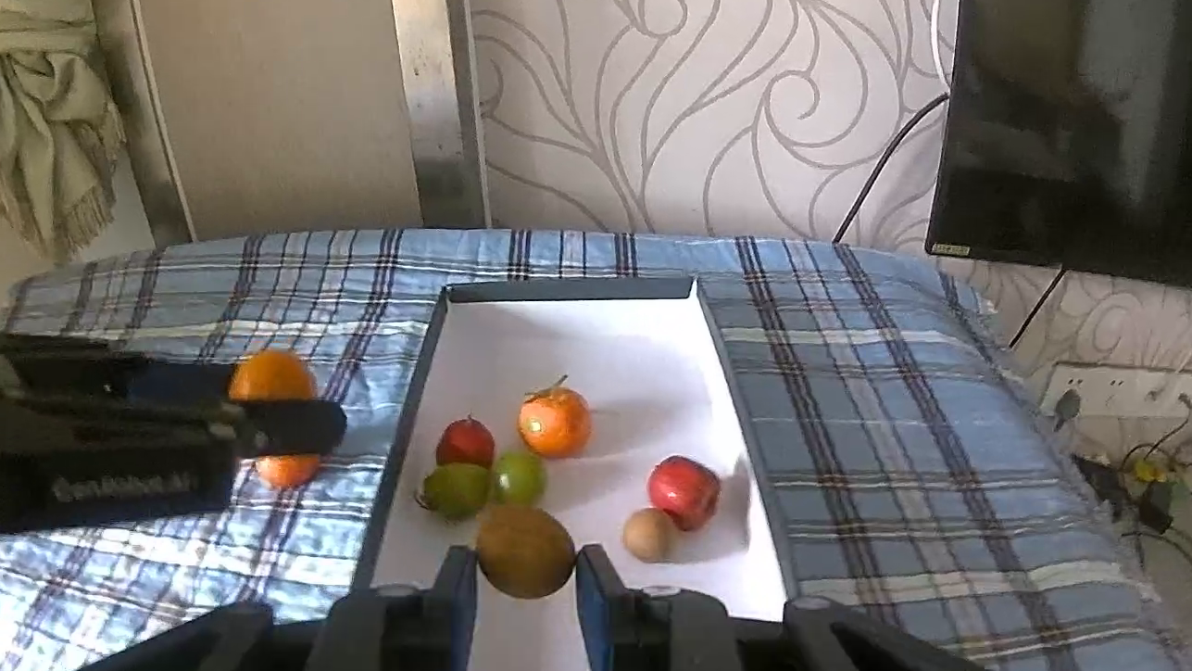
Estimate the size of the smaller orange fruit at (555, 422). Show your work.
Physical size ≈ 3.8 cm
Edges: (523, 441), (587, 406)
Size in the image = √((587 − 523)² + (441 − 406)²) = 73 px
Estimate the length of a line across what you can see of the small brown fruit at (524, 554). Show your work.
Physical size ≈ 1.9 cm
Edges: (517, 598), (533, 507)
Size in the image = √((533 − 517)² + (598 − 507)²) = 92 px
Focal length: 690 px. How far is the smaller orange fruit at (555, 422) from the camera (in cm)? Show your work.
Depth = focal length × physical size ÷ size in the image = 690 × 3.8 ÷ 73 = 35.9 cm
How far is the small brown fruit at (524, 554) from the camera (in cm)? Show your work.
Depth = focal length × physical size ÷ size in the image = 690 × 1.9 ÷ 92 = 14.2 cm
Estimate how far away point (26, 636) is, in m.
0.28
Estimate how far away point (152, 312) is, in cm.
54.3
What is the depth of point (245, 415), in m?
0.18
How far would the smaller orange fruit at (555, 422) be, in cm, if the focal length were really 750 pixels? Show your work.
Depth = focal length × physical size ÷ size in the image = 750 × 3.8 ÷ 73 = 39.0 cm
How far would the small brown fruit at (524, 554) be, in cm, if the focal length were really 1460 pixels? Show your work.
Depth = focal length × physical size ÷ size in the image = 1460 × 1.9 ÷ 92 = 30.2 cm
